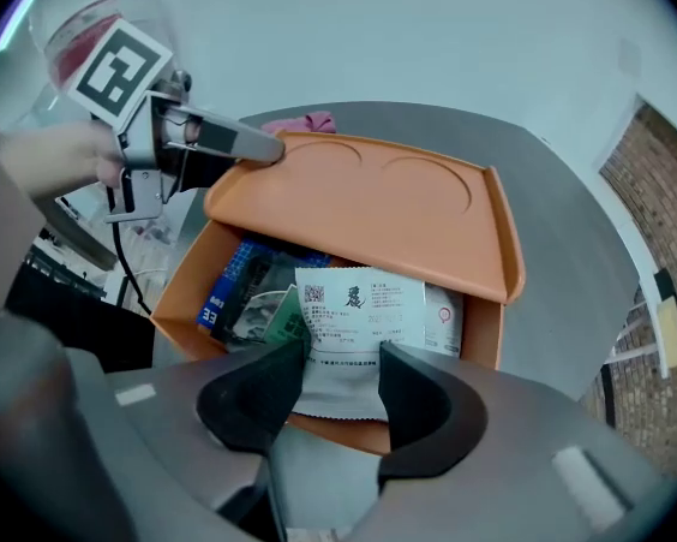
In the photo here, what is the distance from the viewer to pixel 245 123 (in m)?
0.381

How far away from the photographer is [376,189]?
0.131 m

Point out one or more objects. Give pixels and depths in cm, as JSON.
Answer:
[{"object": "blue packet", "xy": [227, 286], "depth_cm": 15.4}, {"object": "orange box", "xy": [180, 308], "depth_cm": 12.8}, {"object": "white printed packet", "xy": [352, 317], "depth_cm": 10.3}]

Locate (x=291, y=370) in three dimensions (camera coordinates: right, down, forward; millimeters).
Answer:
(-25, 52, 87)

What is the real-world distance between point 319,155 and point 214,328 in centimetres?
18.5

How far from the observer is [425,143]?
11.33 inches

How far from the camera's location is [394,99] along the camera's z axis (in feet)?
1.355

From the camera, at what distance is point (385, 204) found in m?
0.123

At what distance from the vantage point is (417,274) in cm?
10.2

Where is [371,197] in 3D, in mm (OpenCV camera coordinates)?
(25, -54, 127)

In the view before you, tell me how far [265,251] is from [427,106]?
0.665 metres

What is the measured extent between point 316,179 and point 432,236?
0.101 meters

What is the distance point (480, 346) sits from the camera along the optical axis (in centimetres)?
10.3

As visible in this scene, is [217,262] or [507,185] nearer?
[217,262]

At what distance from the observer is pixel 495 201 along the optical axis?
11.7 cm

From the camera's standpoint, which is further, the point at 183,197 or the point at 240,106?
the point at 240,106

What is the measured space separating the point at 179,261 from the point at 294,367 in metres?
0.215
